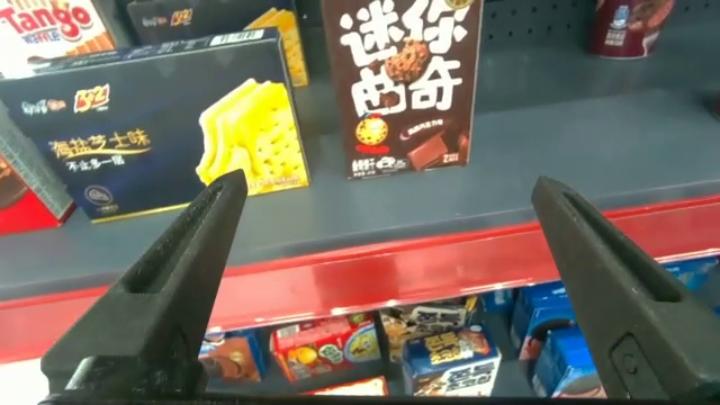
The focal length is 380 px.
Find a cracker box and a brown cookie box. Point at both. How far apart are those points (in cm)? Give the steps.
Cracker box: at (158, 124), depth ≈ 23.4 cm
Brown cookie box: at (406, 83), depth ≈ 23.5 cm
Offset in the image plane ≈ 15.8 cm
Depth offset = 23.5 - 23.4 = 0.1 cm
Total distance = sqrt(offset in the image plane^2 + depth offset^2) = sqrt(15.8^2 + 0.1^2) = 15.8 cm
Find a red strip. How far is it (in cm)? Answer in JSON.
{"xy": [393, 276], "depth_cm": 23.4}
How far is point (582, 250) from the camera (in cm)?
9.7
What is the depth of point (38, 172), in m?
0.260
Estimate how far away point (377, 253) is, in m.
0.230
